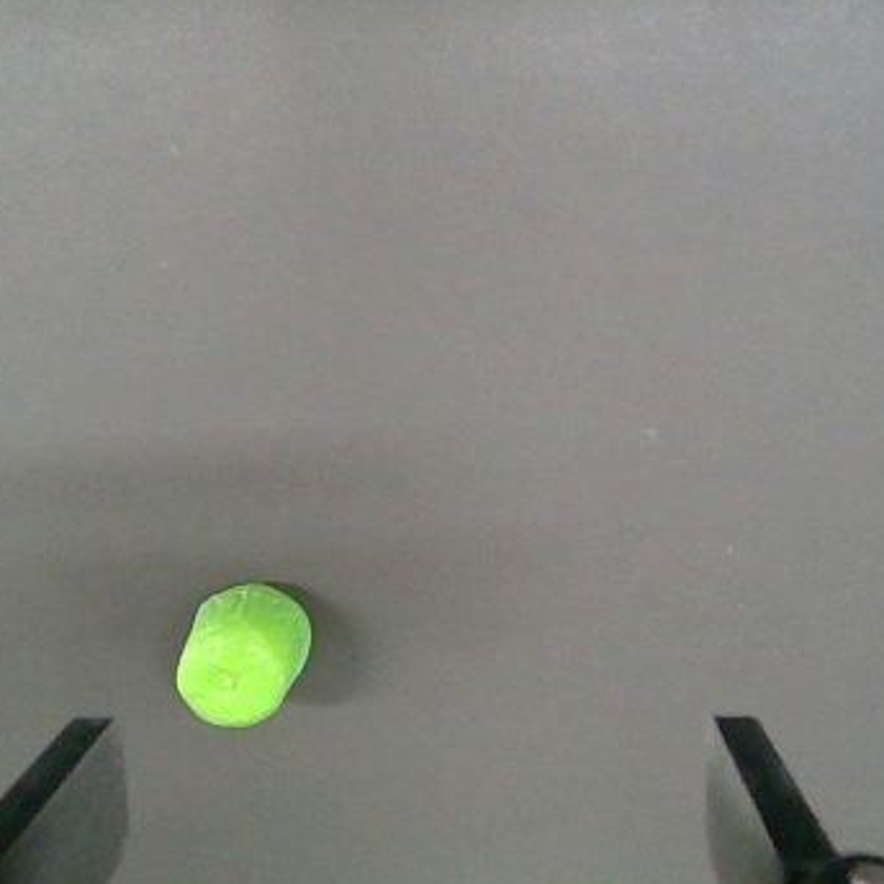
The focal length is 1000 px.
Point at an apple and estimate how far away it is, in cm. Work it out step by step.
Pixel: (245, 659)
Endpoints: (209, 723), (277, 587)
Span in pixels = √((277 − 209)² + (723 − 587)²) = 152 px
Physical span ≈ 8.6 cm
Depth = focal length × physical span / span in pixels = 1000 × 8.6 / 152 = 56.6 cm
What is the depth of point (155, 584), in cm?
60.7
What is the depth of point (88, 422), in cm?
58.3
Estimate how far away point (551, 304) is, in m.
0.560
